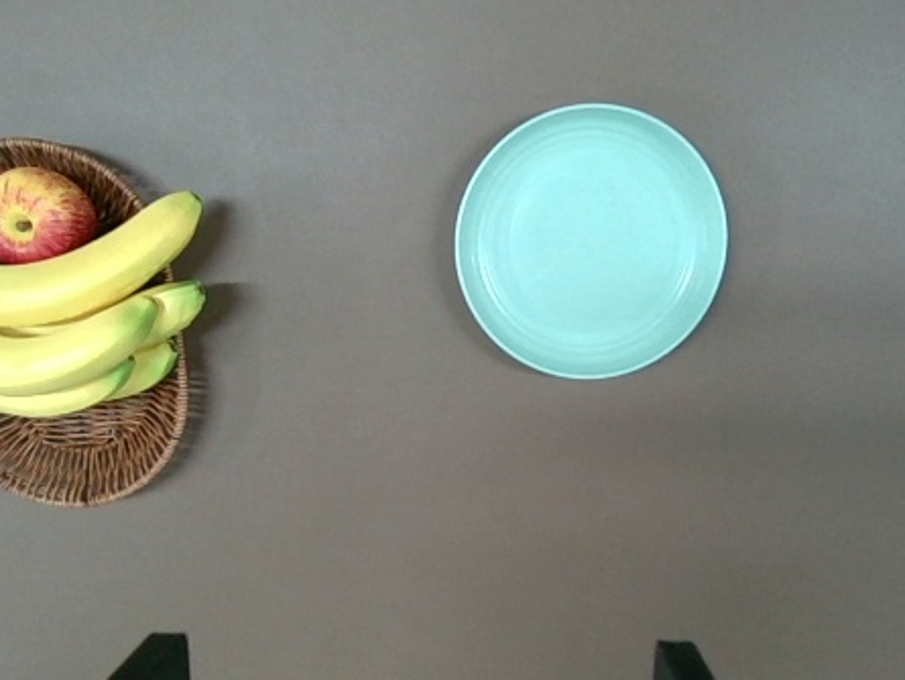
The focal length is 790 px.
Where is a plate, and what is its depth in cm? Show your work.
Pixel: (590, 243)
Endpoints: (590, 104), (590, 379)
Size in pixels = 379 - 104 = 275 px
Physical size ≈ 19.9 cm
Distance = focal length × physical size / size in pixels = 790 × 19.9 / 275 = 57.2 cm
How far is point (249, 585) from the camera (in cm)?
67.1
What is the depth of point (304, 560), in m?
0.665
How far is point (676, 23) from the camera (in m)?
0.563
